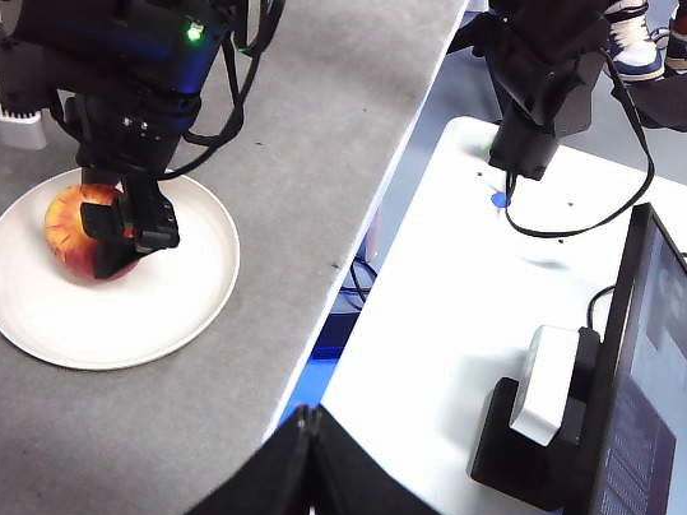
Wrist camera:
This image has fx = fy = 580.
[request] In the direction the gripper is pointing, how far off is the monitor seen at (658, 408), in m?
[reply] Roughly 0.203 m.
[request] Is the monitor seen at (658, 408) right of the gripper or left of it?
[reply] The answer is right.
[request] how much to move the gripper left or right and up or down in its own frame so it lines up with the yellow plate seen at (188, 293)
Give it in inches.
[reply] In the tool frame, pointing the fingers straight at the yellow plate seen at (188, 293) calls for a shift of 4.0 in left and 3.4 in down.
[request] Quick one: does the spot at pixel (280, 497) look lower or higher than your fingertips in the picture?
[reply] The spot at pixel (280, 497) is lower in the picture.
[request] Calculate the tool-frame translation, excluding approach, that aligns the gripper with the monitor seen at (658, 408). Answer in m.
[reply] To line the gripper up with the monitor seen at (658, 408) in its own frame, it should move 0.217 m right and 0.115 m down.
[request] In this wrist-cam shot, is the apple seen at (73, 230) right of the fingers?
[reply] No.
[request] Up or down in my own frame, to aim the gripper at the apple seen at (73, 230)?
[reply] In the end effector's frame, the vertical direction toward the apple seen at (73, 230) is down.
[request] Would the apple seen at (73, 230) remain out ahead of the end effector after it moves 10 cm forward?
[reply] Yes.
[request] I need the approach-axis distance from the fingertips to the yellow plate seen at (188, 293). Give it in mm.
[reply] Something like 335 mm.
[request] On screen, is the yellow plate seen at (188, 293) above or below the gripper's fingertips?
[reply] In the camera image, the yellow plate seen at (188, 293) is above the gripper's fingertips.
